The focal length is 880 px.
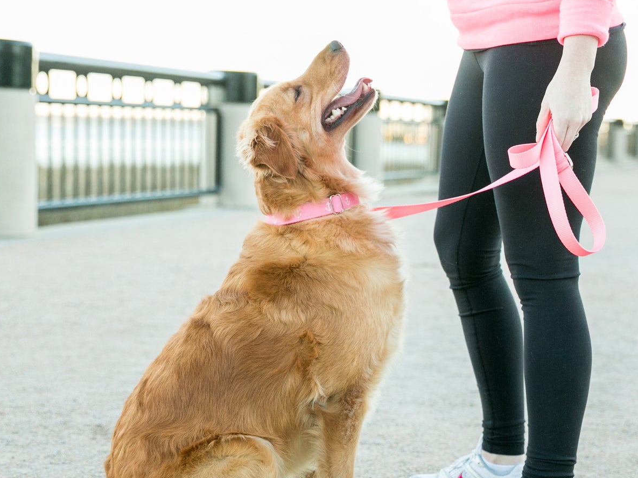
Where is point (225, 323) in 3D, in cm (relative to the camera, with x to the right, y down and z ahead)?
(-26, 23, 242)

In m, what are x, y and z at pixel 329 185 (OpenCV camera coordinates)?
(0.04, -0.17, 2.82)

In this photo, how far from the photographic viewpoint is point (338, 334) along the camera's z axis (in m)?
2.42

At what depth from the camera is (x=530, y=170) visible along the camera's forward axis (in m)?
2.37

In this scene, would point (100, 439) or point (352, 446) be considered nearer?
point (352, 446)

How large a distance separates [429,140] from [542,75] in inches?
622

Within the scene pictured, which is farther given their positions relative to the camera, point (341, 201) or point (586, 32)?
point (341, 201)

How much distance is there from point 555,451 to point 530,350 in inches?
11.4

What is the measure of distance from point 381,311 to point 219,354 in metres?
0.48

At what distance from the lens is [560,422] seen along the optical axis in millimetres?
2424

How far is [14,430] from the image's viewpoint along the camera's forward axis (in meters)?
3.44

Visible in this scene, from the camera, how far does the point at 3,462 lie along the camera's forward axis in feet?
10.2

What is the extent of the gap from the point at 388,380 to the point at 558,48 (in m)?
2.21

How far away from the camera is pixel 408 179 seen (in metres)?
17.6

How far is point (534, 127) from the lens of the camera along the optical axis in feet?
8.00

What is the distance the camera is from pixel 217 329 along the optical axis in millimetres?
2411

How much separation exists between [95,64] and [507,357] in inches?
304

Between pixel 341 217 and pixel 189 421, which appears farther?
pixel 341 217

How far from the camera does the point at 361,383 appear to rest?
2452 mm

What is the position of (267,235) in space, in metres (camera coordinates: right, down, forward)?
(-0.16, -0.01, 2.70)

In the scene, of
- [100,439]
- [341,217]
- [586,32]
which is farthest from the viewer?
[100,439]

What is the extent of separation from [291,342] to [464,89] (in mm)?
1011

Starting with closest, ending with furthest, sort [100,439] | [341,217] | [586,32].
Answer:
[586,32]
[341,217]
[100,439]
